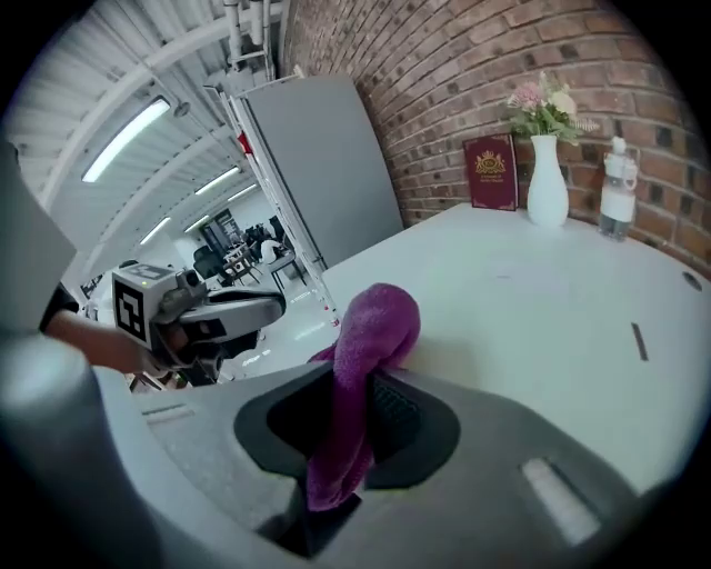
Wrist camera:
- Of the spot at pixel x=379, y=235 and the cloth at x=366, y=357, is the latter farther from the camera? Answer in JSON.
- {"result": false}
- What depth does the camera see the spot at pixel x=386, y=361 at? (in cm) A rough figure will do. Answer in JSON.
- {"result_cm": 10}
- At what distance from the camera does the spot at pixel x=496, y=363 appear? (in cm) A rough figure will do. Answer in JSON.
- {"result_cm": 13}
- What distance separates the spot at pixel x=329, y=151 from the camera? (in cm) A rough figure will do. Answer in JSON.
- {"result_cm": 64}
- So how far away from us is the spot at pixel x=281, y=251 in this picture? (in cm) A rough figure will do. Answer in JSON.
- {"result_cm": 387}
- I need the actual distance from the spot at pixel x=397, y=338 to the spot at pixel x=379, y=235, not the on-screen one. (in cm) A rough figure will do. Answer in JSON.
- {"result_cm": 83}
